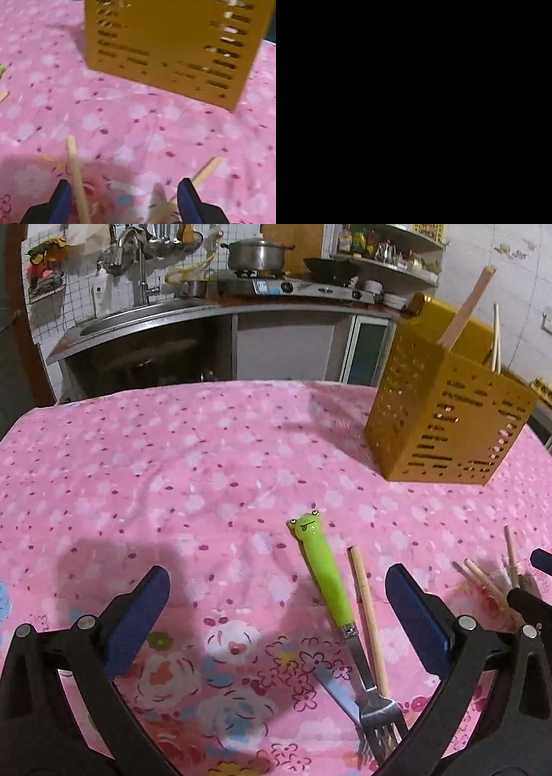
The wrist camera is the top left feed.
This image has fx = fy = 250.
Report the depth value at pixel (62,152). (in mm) 166 mm
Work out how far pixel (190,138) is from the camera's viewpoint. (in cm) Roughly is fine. 18 cm
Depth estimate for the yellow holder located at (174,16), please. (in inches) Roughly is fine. 7 in
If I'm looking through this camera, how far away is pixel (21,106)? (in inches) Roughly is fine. 8 in
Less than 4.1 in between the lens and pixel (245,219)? no
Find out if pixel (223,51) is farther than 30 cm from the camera no
